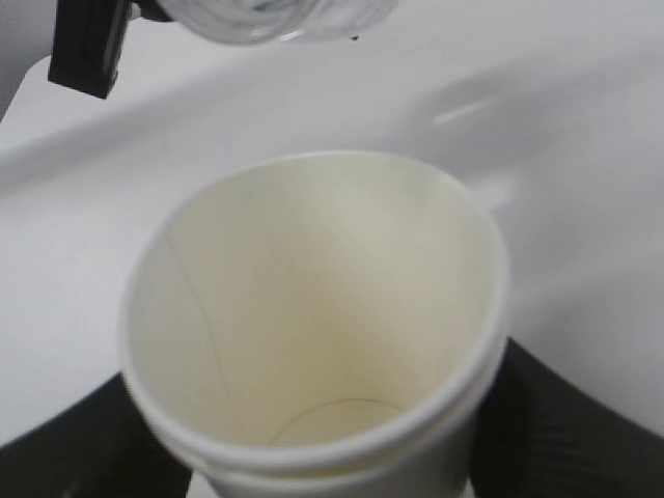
### Compared with the spot at pixel x=507, y=295, is the spot at pixel x=643, y=341 closer to the camera? Answer yes or no.
yes

### How much distance separates the camera from the spot at pixel x=197, y=100 (mm)?
approx. 427 mm

### Depth check: is the spot at pixel x=593, y=269 in front of the spot at pixel x=520, y=149 from the camera's point of view? Answer yes or no.
yes

### How far away does the spot at pixel x=625, y=200 sit from the point where this was shot (mm)?
approx. 222 mm

